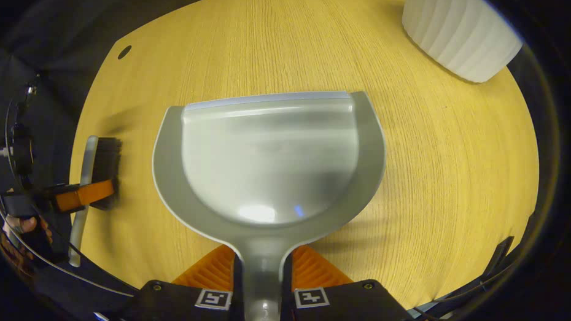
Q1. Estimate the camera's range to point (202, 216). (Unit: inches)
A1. 5.1 in

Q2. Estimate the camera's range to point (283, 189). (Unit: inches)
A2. 5.8 in

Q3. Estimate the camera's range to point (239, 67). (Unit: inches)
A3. 7.9 in

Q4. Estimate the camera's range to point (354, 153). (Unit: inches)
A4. 5.9 in

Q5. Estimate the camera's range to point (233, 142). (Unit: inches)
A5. 6.1 in

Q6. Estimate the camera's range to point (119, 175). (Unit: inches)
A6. 8.3 in

